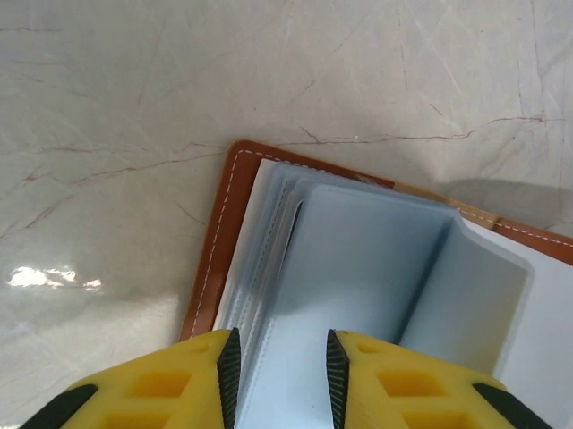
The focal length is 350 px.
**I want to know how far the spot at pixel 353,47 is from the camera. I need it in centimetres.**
About 10.1 centimetres

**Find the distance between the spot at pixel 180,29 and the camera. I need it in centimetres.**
About 8.5 centimetres

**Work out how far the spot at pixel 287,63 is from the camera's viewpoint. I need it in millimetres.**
About 96 millimetres

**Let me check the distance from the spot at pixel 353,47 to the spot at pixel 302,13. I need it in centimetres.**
About 1.8 centimetres

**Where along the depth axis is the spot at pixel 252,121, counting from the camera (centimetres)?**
About 9.8 centimetres

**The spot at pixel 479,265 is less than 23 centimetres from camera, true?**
Yes

